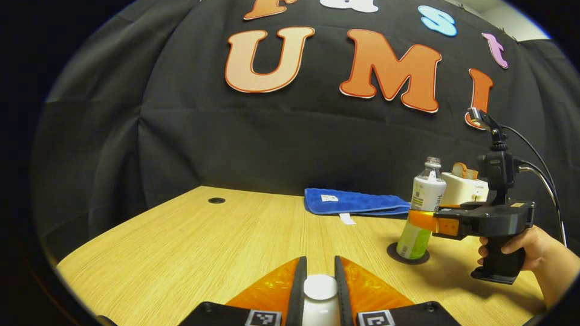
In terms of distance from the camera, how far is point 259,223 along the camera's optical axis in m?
0.458

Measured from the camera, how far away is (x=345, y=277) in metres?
0.099

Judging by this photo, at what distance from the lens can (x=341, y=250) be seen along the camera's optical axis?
0.340 meters

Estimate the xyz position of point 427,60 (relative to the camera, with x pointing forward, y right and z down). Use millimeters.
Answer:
(483, 476, -452)

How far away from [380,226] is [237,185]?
0.516m

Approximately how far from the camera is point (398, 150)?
23.38 inches

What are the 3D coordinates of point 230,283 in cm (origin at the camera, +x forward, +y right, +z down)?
(22.4, -9.6, 19.6)

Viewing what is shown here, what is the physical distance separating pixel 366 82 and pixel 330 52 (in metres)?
0.170

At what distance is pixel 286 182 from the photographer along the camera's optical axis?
0.687 m

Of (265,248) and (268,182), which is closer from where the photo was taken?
(265,248)

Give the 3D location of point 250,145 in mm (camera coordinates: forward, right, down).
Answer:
(657, -137, -68)

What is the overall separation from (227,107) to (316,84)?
31.1 cm

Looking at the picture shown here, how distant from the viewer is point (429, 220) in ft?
0.742

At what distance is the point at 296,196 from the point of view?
2.289ft

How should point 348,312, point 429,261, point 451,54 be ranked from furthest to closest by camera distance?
point 451,54, point 429,261, point 348,312

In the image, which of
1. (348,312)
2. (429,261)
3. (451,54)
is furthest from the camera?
(451,54)

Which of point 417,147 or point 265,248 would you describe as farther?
point 417,147

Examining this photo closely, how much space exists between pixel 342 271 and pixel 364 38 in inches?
29.43

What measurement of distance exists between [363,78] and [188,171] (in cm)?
73.9

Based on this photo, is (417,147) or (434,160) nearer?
(434,160)

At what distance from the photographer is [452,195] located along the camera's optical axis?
0.448 meters

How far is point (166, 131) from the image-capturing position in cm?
63.6

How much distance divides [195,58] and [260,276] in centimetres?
80.3
